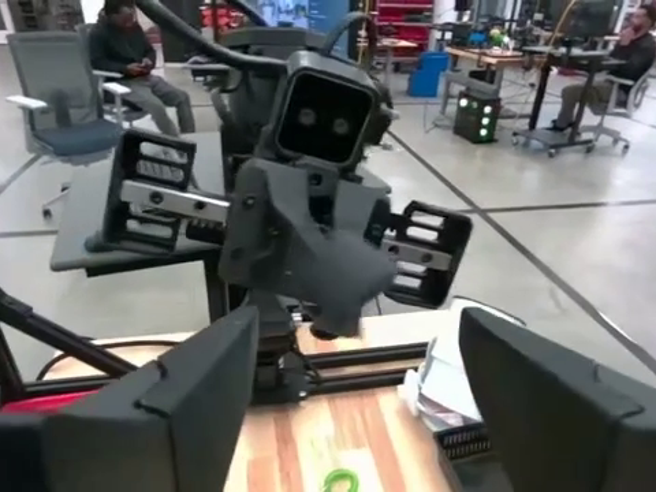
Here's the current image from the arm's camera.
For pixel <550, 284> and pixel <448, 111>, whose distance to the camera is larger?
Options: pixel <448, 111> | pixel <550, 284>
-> pixel <448, 111>
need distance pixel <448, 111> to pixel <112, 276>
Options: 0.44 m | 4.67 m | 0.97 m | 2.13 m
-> 4.67 m
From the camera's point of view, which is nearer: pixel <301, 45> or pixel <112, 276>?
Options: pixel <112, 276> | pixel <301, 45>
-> pixel <301, 45>
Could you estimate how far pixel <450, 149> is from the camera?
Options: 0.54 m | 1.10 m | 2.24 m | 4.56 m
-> 4.56 m
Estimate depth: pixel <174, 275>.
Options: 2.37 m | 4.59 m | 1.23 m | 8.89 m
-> 2.37 m
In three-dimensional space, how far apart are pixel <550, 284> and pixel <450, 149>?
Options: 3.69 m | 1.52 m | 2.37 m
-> 2.37 m
